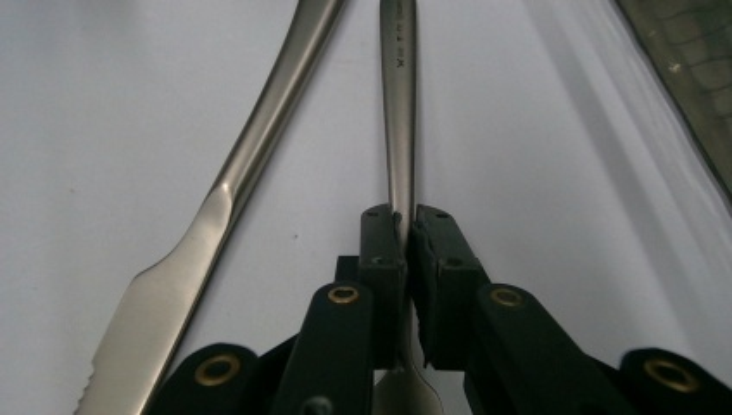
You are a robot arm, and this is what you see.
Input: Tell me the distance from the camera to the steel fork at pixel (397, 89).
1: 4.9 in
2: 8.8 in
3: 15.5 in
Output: 1
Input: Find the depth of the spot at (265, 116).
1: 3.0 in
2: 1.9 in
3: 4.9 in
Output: 3
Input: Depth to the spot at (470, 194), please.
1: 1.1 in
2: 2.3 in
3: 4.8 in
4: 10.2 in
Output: 3
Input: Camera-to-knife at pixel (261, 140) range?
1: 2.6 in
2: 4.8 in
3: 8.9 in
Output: 2
